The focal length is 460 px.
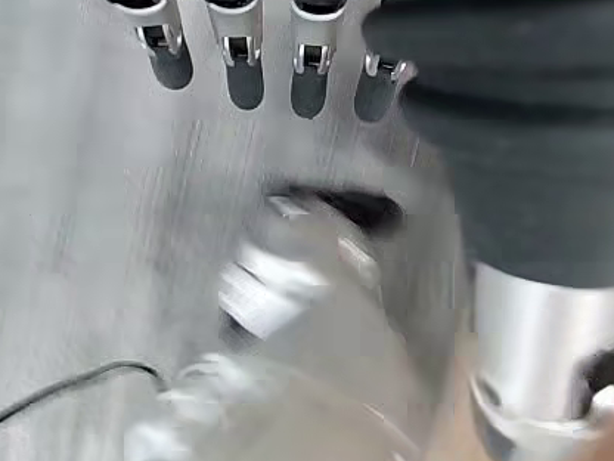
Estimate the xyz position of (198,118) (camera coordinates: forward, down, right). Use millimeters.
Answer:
(612, -150, -145)

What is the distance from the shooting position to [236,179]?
635 millimetres

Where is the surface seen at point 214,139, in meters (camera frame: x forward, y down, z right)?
(0.620, -0.123, -0.125)

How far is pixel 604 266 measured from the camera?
0.210 feet

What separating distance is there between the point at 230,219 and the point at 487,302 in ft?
1.909

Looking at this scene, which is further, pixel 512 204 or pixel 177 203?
pixel 177 203

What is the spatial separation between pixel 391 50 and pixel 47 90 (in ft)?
2.070

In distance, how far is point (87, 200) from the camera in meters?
0.604

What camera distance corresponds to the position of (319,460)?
0.158m

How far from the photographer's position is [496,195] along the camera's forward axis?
0.209ft

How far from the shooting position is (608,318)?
0.227ft

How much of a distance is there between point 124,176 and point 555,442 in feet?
1.987

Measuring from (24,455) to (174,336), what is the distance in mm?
271

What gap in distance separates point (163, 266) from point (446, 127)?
0.617 m

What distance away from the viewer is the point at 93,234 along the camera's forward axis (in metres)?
0.613

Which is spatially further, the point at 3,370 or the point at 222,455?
the point at 3,370

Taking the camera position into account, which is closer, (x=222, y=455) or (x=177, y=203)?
(x=222, y=455)

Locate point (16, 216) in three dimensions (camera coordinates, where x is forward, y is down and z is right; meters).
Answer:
(0.592, -0.018, -0.382)

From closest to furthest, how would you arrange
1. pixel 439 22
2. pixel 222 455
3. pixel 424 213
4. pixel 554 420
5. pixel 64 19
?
pixel 439 22 < pixel 554 420 < pixel 222 455 < pixel 64 19 < pixel 424 213

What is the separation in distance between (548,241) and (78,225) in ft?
2.099

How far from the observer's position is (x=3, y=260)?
0.598 metres

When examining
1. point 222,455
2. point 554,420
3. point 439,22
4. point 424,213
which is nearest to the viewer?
point 439,22

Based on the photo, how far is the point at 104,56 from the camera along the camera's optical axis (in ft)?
1.896
